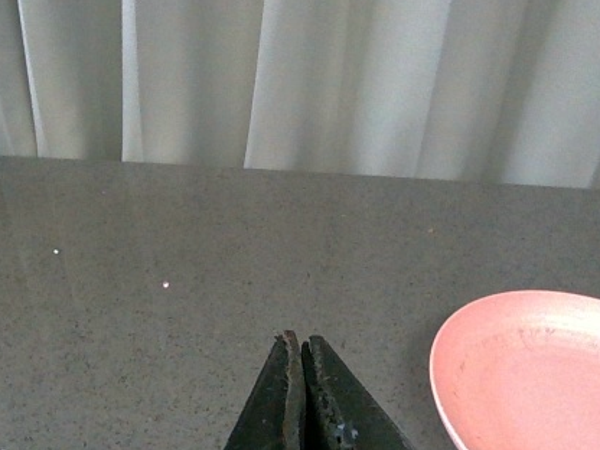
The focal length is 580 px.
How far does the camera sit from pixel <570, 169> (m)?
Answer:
0.717 m
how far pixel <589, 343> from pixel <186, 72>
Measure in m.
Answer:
0.486 m
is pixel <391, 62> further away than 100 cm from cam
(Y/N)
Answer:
N
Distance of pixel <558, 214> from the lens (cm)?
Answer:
66.5 cm
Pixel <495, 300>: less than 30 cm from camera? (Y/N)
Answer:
N
